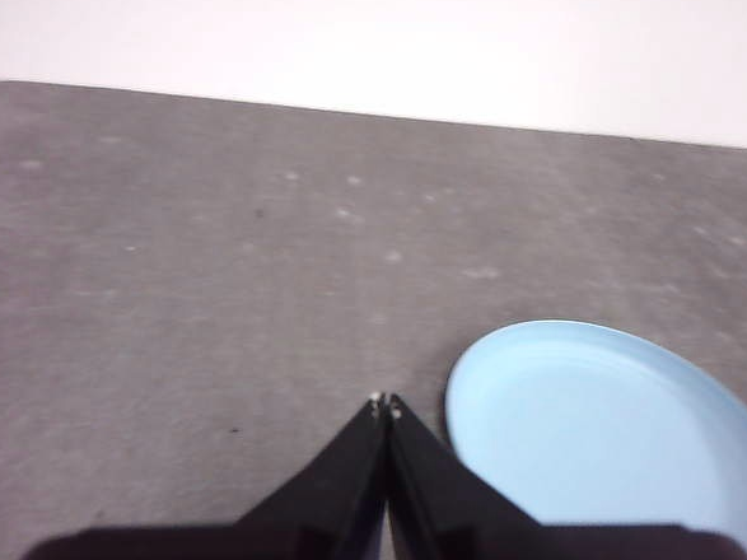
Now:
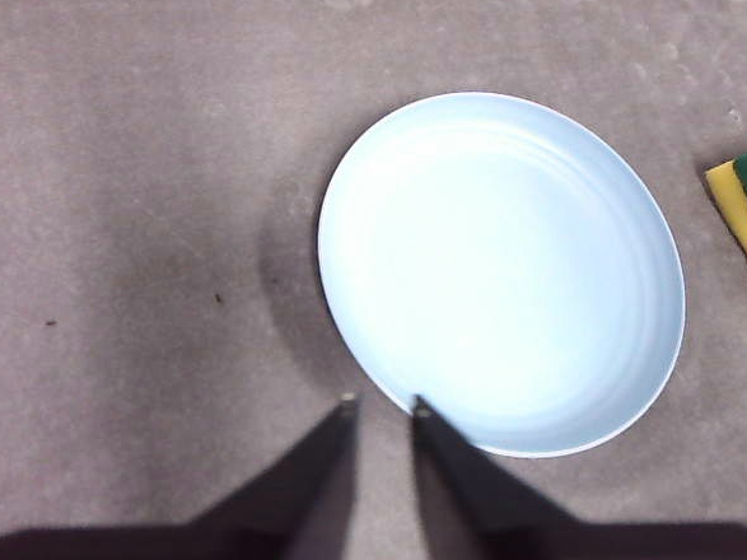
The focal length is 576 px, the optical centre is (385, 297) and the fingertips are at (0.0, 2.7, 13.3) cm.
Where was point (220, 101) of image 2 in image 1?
[383, 316]
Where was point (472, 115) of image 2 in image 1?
[574, 339]
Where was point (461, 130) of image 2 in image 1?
[565, 348]
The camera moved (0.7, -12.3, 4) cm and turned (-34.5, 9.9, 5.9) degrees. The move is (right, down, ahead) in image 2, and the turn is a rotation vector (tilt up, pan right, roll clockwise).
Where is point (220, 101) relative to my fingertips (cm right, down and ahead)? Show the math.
Same point in image 1: (383, 316)
Lens distortion: small
Without the rotation = (383, 316) rotated by (34.5, -9.9, -5.9) degrees = (251, -69)
Disparity in y = -69 − 101 = -170 px
Pixels from centre = -69 − 297 = -366 px
Depth = (focal length × move down − pixels from centre × move ahead) / disparity = (576 × (-12.3) − (-366) × 4) / (-170) = (-7084.8 − (-1464)) / (-170) = -5620.8 / (-170) = 33.1 cm
Right of the camera = (x − centre x) × depth / focal length = (220 − 385) × 33.1 / 576 = -9.5 cm
Down from the camera = (y − centre y) × depth / focal length = (101 − 297) × 33.1 / 576 = -11.3 cm
Offset = (right, down, depth) − fingertips = (-9.5, -11.3, 33.1) − (0.0, 2.7, 13.3) = (-9.5, -14.0, 19.8) cm
Is that point where the fingertips would close? no
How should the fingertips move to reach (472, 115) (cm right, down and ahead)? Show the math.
Same point in image 1: (574, 339)
Lens distortion: small
Without the rotation = (574, 339) rotated by (34.5, -9.9, -5.9) degrees = (471, -52)
Disparity in y = -52 − 115 = -167 px
Pixels from centre = -52 − 297 = -349 px
Depth = (focal length × move down − pixels from centre × move ahead) / disparity = (576 × (-12.3) − (-349) × 4) / (-167) = (-7084.8 − (-1396)) / (-167) = -5688.8 / (-167) = 34.1 cm
Right of the camera = (x − centre x) × depth / focal length = (472 − 385) × 34.1 / 576 = 5.2 cm
Down from the camera = (y − centre y) × depth / focal length = (115 − 297) × 34.1 / 576 = -10.8 cm
Offset = (right, down, depth) − fingertips = (5.2, -10.8, 34.1) − (0.0, 2.7, 13.3) = (5.2, -13.5, 20.8) cm
Is that point where the fingertips would close? no
